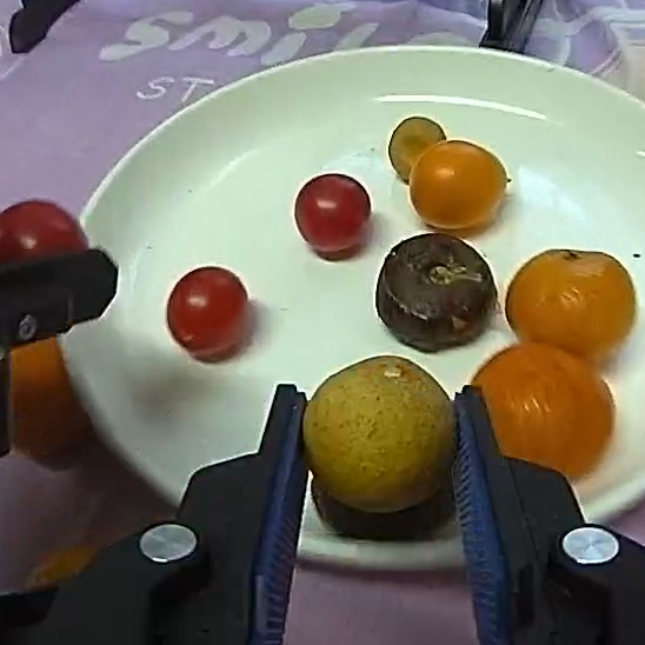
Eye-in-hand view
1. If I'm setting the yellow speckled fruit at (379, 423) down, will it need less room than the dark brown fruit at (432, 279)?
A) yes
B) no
A)
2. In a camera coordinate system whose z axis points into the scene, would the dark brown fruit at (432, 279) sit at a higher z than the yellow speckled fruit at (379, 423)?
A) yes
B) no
A)
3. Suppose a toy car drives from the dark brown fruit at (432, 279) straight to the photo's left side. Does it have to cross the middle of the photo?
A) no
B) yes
B)
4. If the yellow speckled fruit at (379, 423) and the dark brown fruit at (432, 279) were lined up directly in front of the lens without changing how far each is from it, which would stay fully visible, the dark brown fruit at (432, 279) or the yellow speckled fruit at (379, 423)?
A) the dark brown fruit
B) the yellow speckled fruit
B)
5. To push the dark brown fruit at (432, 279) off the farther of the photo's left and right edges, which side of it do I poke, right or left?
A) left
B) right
B)
